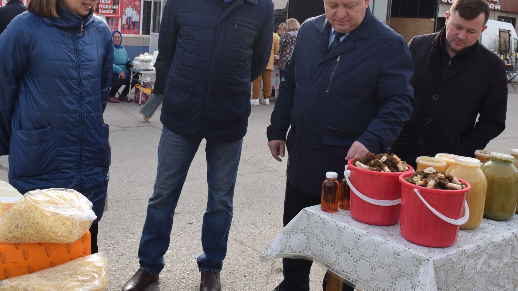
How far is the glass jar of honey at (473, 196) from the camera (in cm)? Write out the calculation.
Endpoints: (459, 155), (477, 227)
True span ≈ 31.3 cm
Span in the image = √((477 − 459)² + (227 − 155)²) = 74 px
Focal length ≈ 490 px
Distance from the camera = focal length × true span ÷ span in the image = 490 × 31.3 ÷ 74 = 207.3 cm
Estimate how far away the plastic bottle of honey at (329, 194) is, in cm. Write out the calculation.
Endpoints: (331, 171), (329, 212)
True span ≈ 18.7 cm
Span in the image = √((331 − 329)² + (212 − 171)²) = 41 px
Distance from the camera = focal length × true span ÷ span in the image = 490 × 18.7 ÷ 41 = 223.5 cm
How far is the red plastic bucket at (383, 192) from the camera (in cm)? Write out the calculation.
Endpoints: (344, 171), (413, 171)
True span ≈ 29.3 cm
Span in the image = 413 − 344 = 69 px
Distance from the camera = focal length × true span ÷ span in the image = 490 × 29.3 ÷ 69 = 208.1 cm
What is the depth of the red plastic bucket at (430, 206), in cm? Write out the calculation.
Endpoints: (413, 174), (413, 243)
True span ≈ 26.6 cm
Span in the image = 243 − 174 = 69 px
Distance from the camera = focal length × true span ÷ span in the image = 490 × 26.6 ÷ 69 = 188.9 cm
